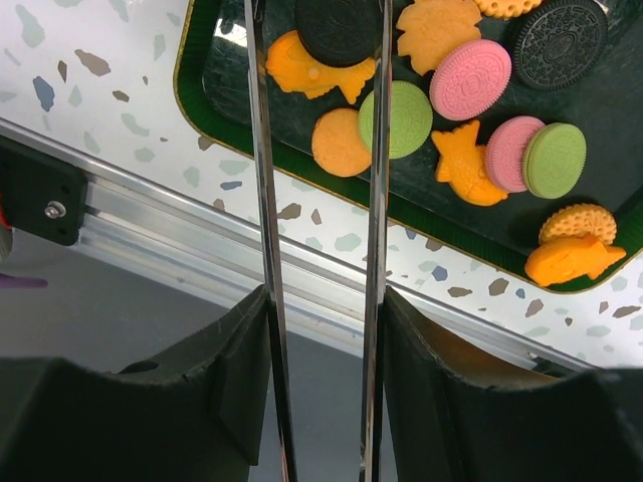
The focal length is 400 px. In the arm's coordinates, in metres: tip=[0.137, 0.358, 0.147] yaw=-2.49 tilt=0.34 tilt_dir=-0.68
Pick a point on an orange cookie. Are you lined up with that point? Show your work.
Orange cookie: at (340, 153)
Spot straight below the gripper: (343, 174)
Error right in the picture ≈ -0.002 m
Error up in the picture ≈ 0.014 m
Picture right, in the arm's axes = (cos(yaw), sin(yaw)) = (cos(-2.49), sin(-2.49)) = (-0.795, -0.606)
Picture up, in the arm's axes = (-sin(yaw), cos(yaw)) = (0.606, -0.795)
Move = error right * picture right + error up * picture up = -0.002 * (-0.795, -0.606) + 0.014 * (0.606, -0.795) = (0.010, -0.010) m
Target = tip + move = (0.137, 0.358) + (0.010, -0.010) = (0.147, 0.348) m
Length of the move = sqrt(0.010^2 + (-0.010)^2) = 0.014 m
Lined up (within 0.02 m)? 0.014 < 0.02, so yes
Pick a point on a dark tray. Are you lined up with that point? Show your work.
Dark tray: at (604, 104)
Spot straight below the gripper: (343, 174)
Error right in the picture ≈ 0.152 m
Error up in the picture ≈ 0.045 m
Picture right, in the arm's axes = (cos(yaw), sin(yaw)) = (cos(-2.49), sin(-2.49)) = (-0.795, -0.606)
Picture up, in the arm's axes = (-sin(yaw), cos(yaw)) = (0.606, -0.795)
Move = error right * picture right + error up * picture up = 0.152 * (-0.795, -0.606) + 0.045 * (0.606, -0.795) = (-0.094, -0.128) m
Target = tip + move = (0.137, 0.358) + (-0.094, -0.128) = (0.043, 0.230) m
Length of the move = sqrt((-0.094)^2 + (-0.128)^2) = 0.159 m
Lined up (within 0.02 m)? 0.159 >= 0.02, so no
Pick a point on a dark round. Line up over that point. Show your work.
Dark round: at (561, 39)
Spot straight below the gripper: (343, 174)
Error right in the picture ≈ 0.111 m
Error up in the picture ≈ 0.080 m
Picture right, in the arm's axes = (cos(yaw), sin(yaw)) = (cos(-2.49), sin(-2.49)) = (-0.795, -0.606)
Picture up, in the arm's axes = (-sin(yaw), cos(yaw)) = (0.606, -0.795)
Move = error right * picture right + error up * picture up = 0.111 * (-0.795, -0.606) + 0.080 * (0.606, -0.795) = (-0.040, -0.131) m
Target = tip + move = (0.137, 0.358) + (-0.040, -0.131) = (0.097, 0.227) m
Length of the move = sqrt((-0.040)^2 + (-0.131)^2) = 0.137 m
Lined up before moving (within 0.02 m)? 0.137 >= 0.02, so no
